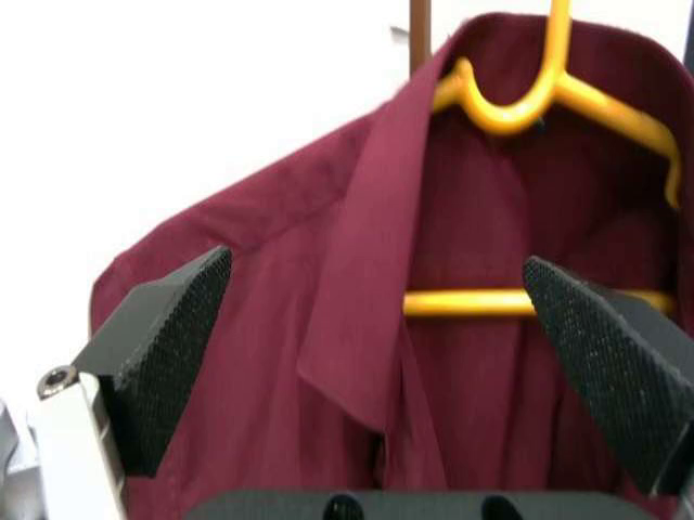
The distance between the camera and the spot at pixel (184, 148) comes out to 0.474m.
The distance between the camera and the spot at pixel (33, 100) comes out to 0.363m.
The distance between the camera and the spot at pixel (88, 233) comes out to 0.411m.
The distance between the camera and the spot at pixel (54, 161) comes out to 0.381m.
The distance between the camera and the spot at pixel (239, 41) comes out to 0.514m.
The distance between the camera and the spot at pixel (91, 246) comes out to 0.416m.
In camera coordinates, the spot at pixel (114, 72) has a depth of 0.409m.
